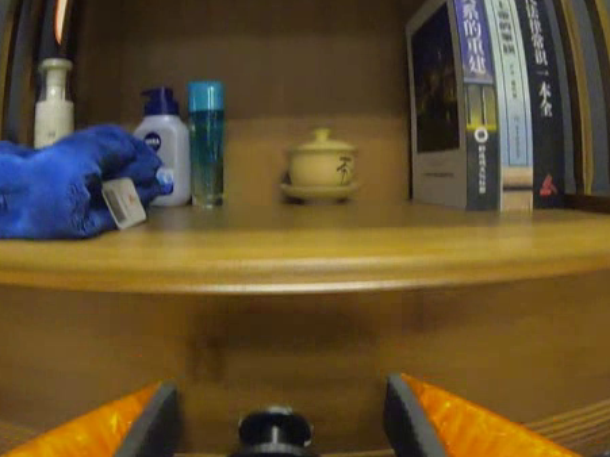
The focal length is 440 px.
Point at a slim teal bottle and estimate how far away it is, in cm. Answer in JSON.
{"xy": [202, 91], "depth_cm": 42.2}
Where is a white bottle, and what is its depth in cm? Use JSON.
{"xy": [160, 129], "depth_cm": 43.3}
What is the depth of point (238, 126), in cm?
51.4
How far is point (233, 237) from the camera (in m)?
0.23
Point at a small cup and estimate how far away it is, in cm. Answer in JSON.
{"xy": [322, 158], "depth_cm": 42.9}
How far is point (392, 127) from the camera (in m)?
0.52
